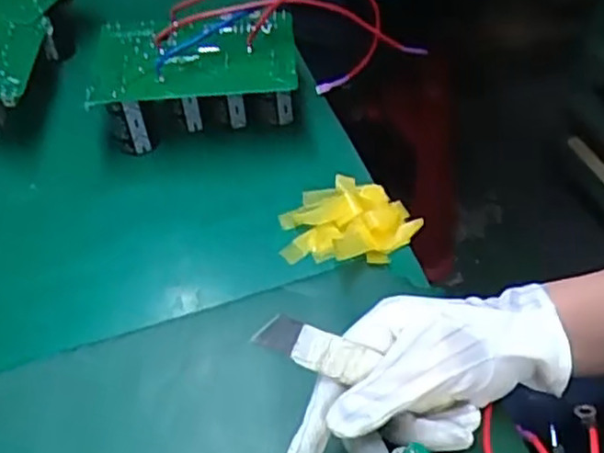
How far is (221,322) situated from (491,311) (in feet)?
0.587

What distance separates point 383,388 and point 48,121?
0.389 m

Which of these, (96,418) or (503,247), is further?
(503,247)

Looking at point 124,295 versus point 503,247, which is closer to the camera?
point 124,295

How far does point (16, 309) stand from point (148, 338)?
90mm

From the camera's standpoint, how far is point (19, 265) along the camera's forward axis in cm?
49.8

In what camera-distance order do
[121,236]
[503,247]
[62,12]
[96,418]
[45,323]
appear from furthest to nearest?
1. [503,247]
2. [62,12]
3. [121,236]
4. [45,323]
5. [96,418]

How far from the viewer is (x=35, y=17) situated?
1.988ft

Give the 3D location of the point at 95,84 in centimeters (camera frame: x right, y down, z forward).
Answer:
(-15.3, -10.5, 53.6)

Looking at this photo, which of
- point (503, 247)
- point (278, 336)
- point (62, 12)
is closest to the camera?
point (278, 336)

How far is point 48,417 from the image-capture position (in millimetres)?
419

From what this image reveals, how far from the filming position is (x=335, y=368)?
1.163 feet

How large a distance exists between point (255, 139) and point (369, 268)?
165 mm

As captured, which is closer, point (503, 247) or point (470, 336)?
point (470, 336)

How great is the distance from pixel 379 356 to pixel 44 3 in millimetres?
452

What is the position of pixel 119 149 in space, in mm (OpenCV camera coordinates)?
(-144, -61, 568)

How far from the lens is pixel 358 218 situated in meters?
0.494

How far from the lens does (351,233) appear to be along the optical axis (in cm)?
48.2

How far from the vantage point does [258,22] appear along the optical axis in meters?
0.584

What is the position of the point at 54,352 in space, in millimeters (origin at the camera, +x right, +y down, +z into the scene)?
(-154, 79, 452)

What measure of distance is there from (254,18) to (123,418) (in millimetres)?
332

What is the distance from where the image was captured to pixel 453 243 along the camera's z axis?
1.440 metres

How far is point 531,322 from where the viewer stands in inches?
14.76
